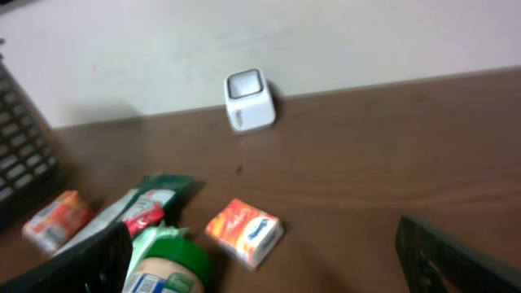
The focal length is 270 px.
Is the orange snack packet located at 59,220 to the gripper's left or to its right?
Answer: left
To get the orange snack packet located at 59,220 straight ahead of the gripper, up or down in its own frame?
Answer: down
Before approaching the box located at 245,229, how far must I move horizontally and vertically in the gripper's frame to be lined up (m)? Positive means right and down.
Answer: [-0.014, 0.128]
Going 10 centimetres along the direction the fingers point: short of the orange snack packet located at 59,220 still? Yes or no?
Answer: yes
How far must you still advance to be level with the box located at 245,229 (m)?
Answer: 0.148
